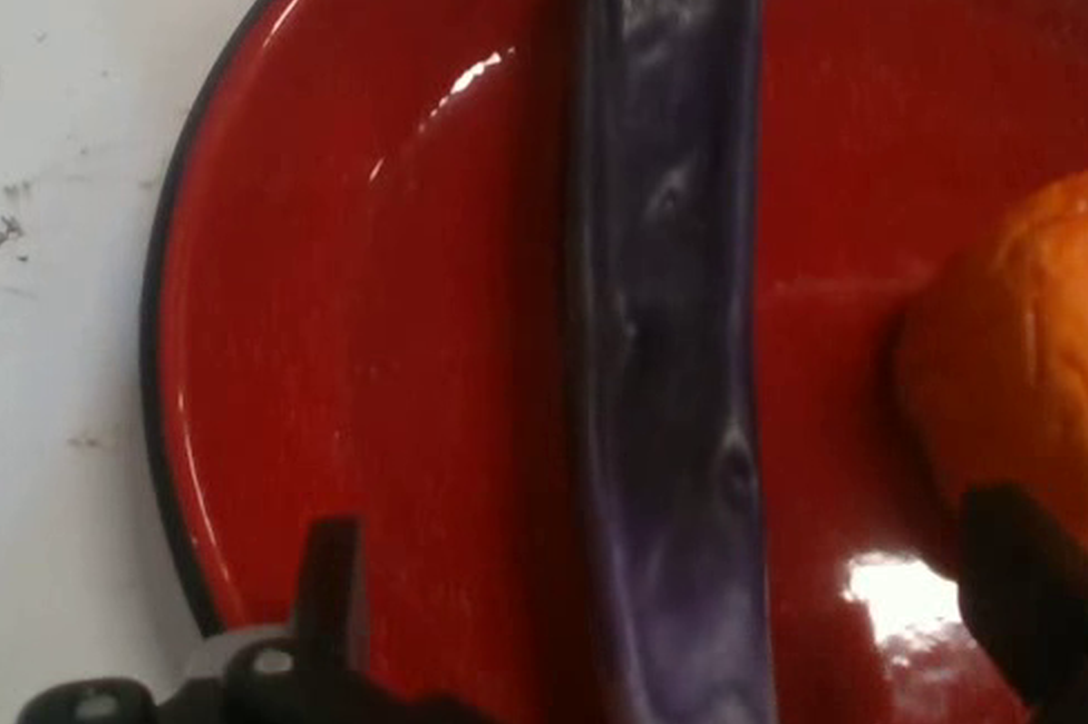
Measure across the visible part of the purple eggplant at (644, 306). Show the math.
Physical size ~ 3.0 cm
Edges: (567, 309), (750, 304)
Size in pixels = sqrt((750 - 567)**2 + (309 - 304)**2) = 183 px
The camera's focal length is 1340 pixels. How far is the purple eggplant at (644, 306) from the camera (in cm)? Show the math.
Distance = focal length * physical size / size in pixels = 1340 * 3.0 / 183 = 22.0 cm
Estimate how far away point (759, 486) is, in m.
0.213
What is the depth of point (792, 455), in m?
0.243
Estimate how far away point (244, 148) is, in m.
0.244
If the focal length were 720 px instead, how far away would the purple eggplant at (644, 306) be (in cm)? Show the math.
Distance = focal length * physical size / size in pixels = 720 * 3.0 / 183 = 11.8 cm
